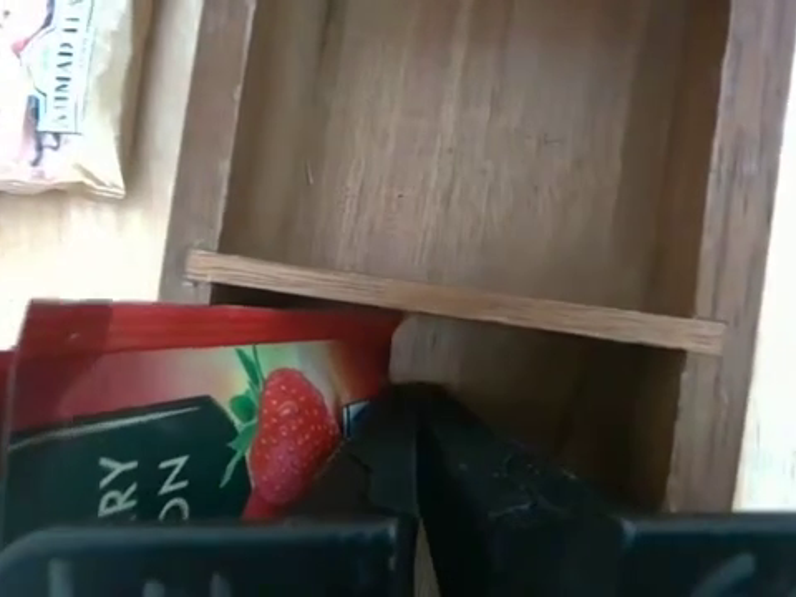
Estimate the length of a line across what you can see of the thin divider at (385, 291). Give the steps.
Real size ≈ 8.6 cm
Endpoints: (186, 263), (722, 339)
Apparent size = √((722 - 186)² + (339 - 263)²) = 541 px
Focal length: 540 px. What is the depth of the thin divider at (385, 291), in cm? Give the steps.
Depth = focal length × real size / apparent size = 540 × 8.6 / 541 = 8.6 cm
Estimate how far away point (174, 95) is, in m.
0.126
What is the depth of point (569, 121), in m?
0.113
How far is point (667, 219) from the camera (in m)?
0.103
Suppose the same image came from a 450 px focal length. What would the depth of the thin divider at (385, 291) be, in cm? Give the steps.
Depth = focal length × real size / apparent size = 450 × 8.6 / 541 = 7.2 cm
